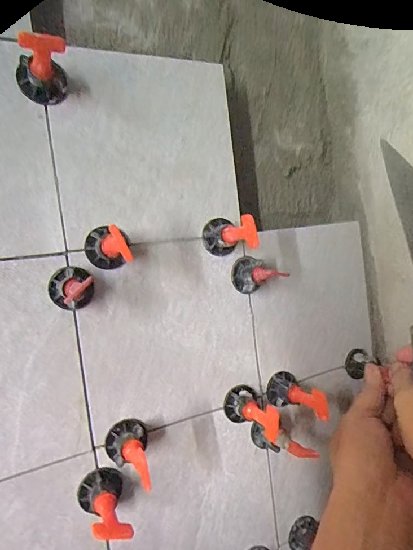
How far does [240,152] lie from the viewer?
0.369m

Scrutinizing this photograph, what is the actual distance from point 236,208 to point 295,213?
0.098 metres

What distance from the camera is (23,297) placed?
25.9 centimetres

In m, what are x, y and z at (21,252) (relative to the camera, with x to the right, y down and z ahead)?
(-0.129, -0.015, 0.259)

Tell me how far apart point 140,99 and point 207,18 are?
0.134 m

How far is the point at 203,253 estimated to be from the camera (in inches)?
12.51

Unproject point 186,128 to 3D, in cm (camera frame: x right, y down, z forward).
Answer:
(-1.7, -12.2, 31.0)

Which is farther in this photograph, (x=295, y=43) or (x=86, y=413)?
(x=295, y=43)

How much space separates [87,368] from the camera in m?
0.277

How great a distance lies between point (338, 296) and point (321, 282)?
0.089ft

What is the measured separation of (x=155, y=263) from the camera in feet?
0.989

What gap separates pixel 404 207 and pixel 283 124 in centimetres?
17.8

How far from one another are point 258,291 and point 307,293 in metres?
0.060

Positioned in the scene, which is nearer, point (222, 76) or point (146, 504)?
point (146, 504)

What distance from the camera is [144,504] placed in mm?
296

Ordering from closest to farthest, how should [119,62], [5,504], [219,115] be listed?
[5,504], [119,62], [219,115]

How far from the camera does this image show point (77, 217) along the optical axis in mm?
273

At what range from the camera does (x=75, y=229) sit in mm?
272

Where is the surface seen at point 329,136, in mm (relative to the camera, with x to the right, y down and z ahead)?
(139, -156, 421)

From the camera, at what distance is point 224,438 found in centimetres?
32.6

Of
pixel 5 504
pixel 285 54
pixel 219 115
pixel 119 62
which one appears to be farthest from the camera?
pixel 285 54

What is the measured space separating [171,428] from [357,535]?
151mm

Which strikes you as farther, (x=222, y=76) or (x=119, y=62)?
(x=222, y=76)
